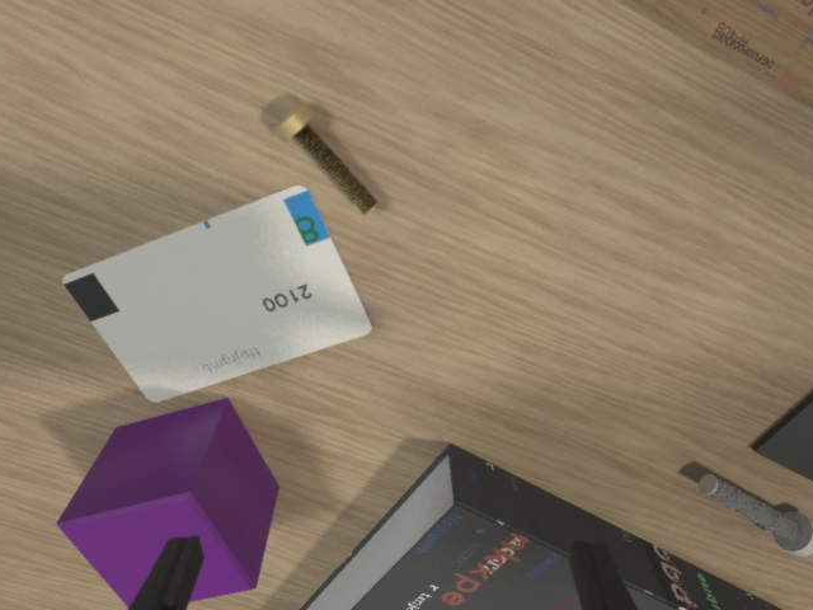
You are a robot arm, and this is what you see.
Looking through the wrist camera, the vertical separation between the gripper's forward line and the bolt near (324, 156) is 66 mm up.
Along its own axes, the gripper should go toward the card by 54 mm to the left and 19 mm up.
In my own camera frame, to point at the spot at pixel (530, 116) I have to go up.
